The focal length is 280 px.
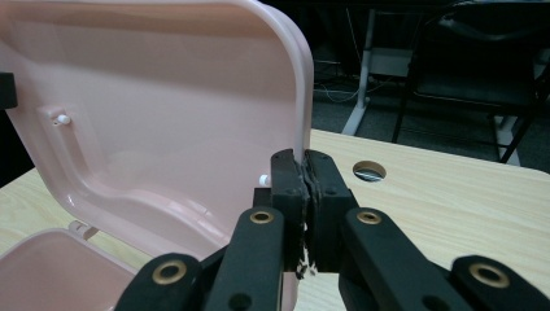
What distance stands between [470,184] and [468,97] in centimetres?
79.9

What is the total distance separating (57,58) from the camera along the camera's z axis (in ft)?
0.62

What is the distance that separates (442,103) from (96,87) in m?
1.18

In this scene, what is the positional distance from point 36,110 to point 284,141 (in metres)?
0.19

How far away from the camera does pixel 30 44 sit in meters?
0.18

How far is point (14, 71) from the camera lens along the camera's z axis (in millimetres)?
187

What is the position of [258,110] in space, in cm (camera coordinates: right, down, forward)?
(-0.7, -2.2, 13.6)

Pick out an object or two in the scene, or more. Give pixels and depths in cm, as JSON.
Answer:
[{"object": "lid", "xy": [161, 97], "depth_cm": 17.3}]

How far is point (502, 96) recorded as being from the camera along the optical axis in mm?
995

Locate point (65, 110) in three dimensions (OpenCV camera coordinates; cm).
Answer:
(-15.2, -3.3, 20.4)

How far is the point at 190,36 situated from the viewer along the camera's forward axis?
136 mm

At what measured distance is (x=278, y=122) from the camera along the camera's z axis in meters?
0.13

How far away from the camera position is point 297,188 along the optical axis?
8.1 centimetres

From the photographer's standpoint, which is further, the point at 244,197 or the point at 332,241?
the point at 244,197

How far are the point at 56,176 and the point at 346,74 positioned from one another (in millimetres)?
2111

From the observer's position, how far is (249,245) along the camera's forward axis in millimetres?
61

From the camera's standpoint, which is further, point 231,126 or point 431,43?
point 431,43

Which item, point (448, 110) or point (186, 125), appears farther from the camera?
point (448, 110)
